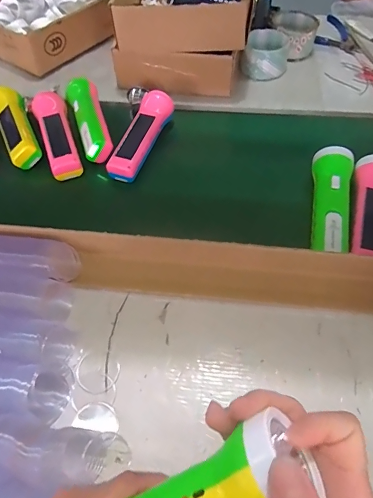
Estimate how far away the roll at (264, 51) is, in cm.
67.5
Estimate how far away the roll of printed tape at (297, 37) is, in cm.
70.6
